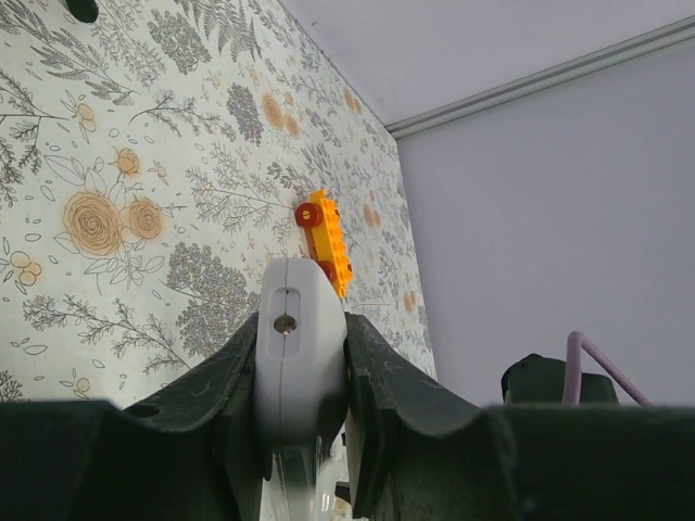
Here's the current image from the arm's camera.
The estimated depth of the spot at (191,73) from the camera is 38.7 cm.
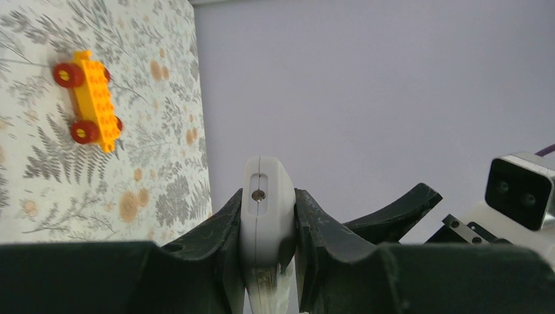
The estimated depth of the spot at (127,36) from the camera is 44.6 cm.
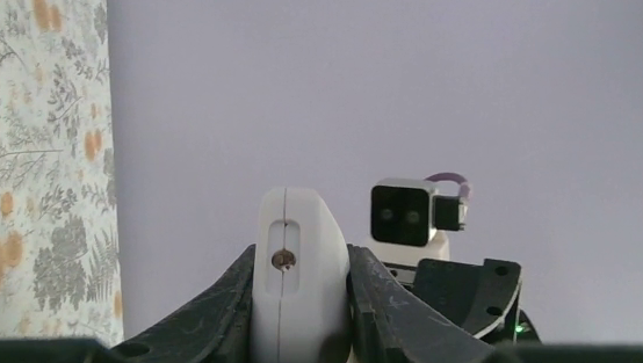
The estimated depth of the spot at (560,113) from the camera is 85.1 cm.
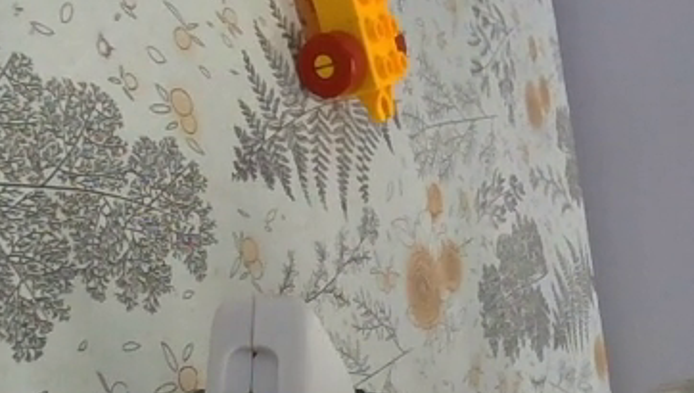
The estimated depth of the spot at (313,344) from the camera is 11.1 cm.
